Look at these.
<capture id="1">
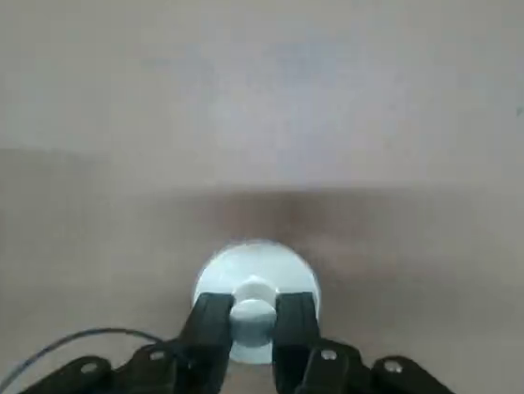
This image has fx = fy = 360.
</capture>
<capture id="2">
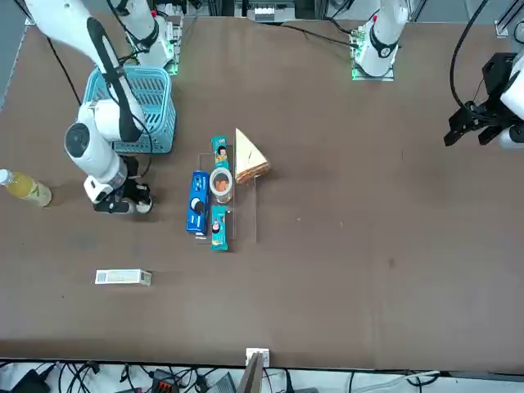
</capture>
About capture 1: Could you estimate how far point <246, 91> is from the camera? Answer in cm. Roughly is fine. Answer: 22 centimeters
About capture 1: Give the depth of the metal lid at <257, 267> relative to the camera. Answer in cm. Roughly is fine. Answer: 15 centimeters
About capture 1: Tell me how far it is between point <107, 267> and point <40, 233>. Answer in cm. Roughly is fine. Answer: 5 centimeters
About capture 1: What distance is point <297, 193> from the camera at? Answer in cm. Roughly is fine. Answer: 22 centimeters
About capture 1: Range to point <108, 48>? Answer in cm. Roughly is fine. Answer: 22 centimeters
